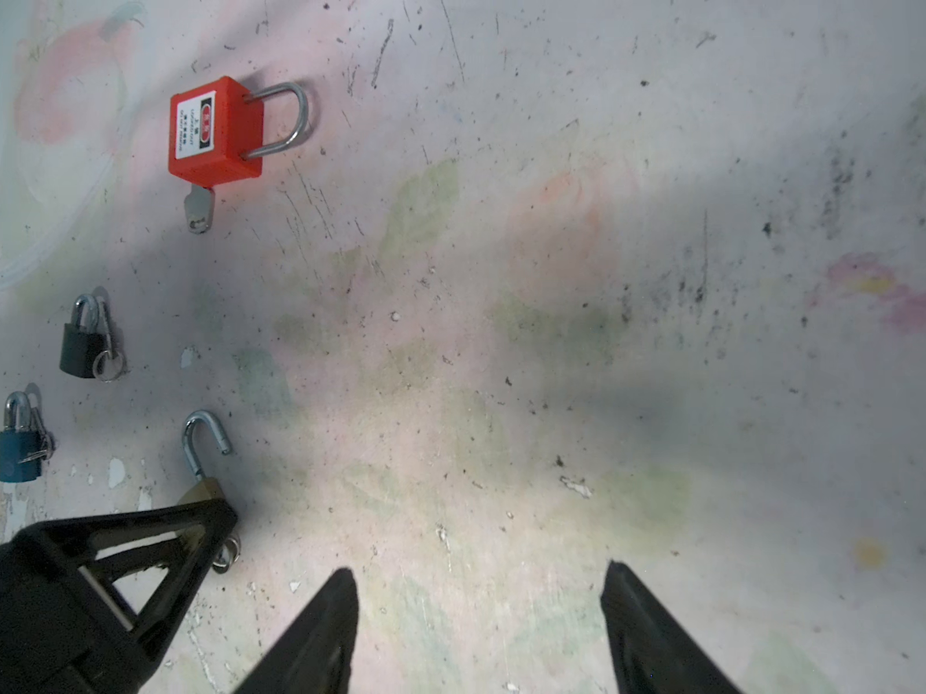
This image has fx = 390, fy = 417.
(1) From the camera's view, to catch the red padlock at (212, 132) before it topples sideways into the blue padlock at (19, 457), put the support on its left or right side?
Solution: left
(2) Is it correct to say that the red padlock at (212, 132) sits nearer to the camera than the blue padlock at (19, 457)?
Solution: yes
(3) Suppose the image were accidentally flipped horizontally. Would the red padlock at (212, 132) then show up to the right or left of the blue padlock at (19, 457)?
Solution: left
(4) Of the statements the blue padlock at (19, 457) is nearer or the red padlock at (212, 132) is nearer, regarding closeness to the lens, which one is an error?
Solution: the blue padlock is nearer
